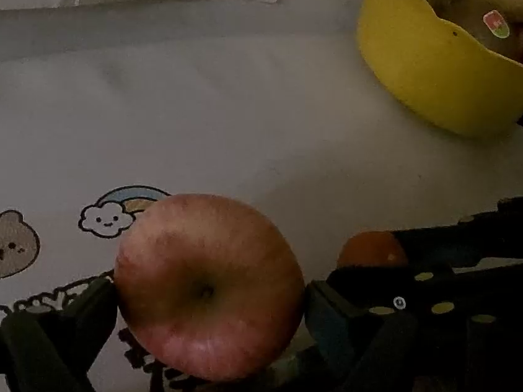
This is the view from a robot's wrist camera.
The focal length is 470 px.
Which of the red apple located at <207, 277> or the yellow fruit bowl located at <461, 87> is the shorter distance from the camera?
red apple
For a two-finger grasp, how wide is the red apple located at <207, 277> (inches)?
2.5
